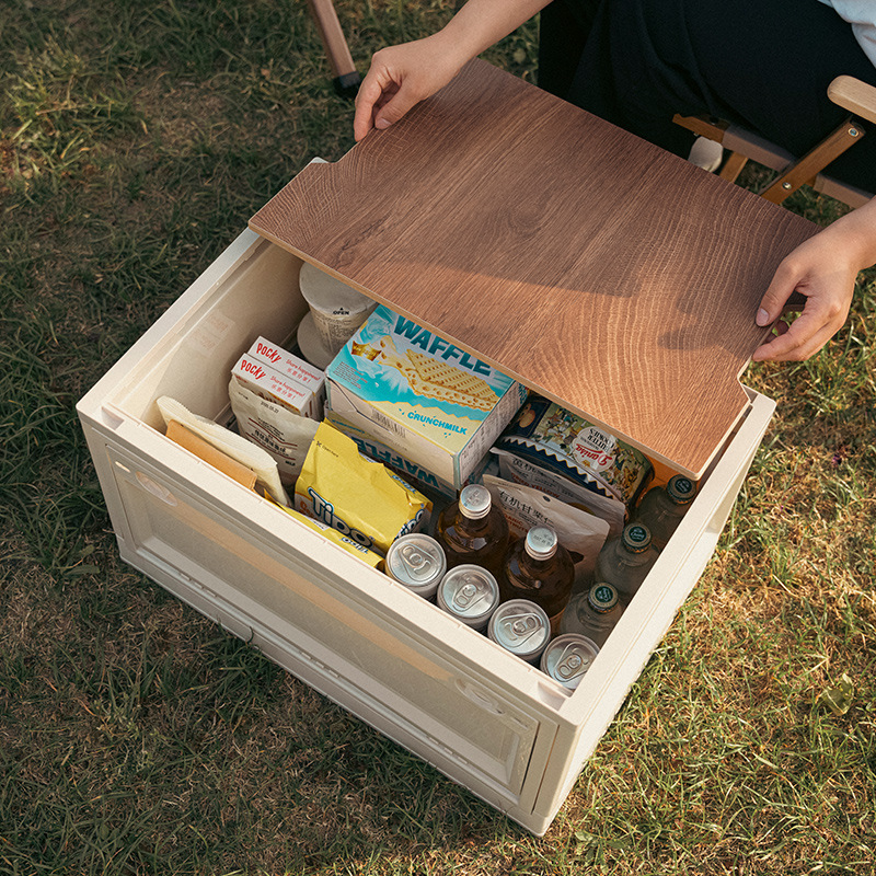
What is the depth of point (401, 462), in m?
1.503
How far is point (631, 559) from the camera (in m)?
1.376
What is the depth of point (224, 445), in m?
1.382
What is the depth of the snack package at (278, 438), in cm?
151.3
